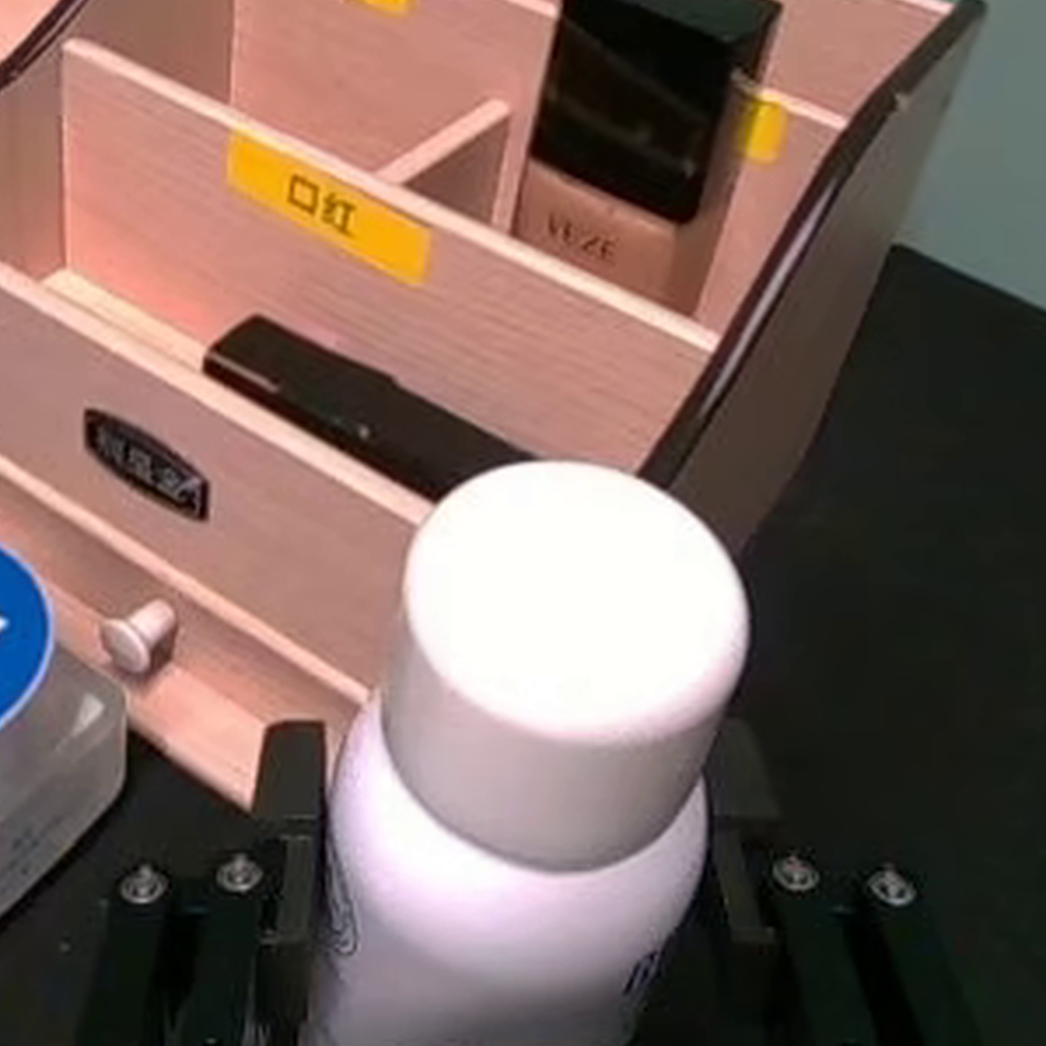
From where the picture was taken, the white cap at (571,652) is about 0.123 m away.
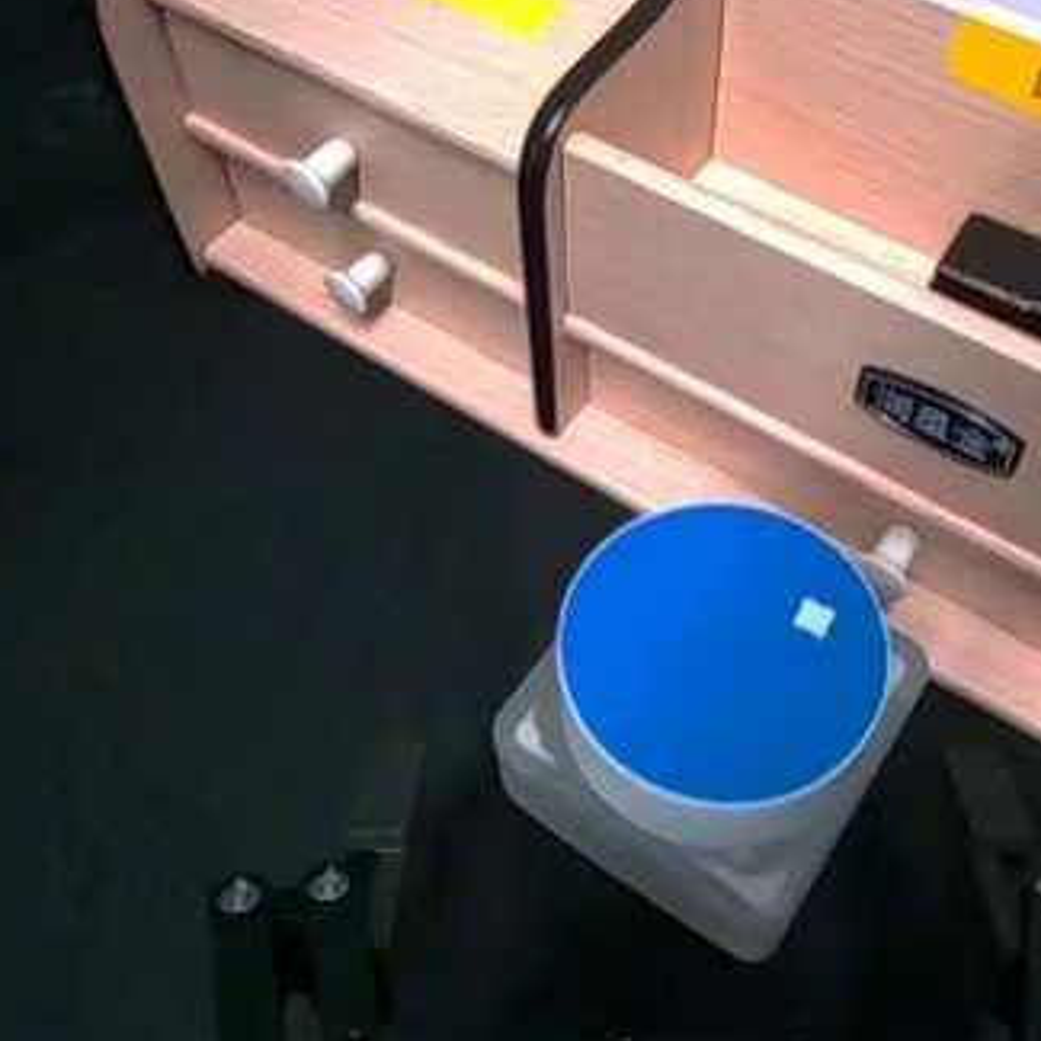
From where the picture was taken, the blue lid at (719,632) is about 0.203 m away.
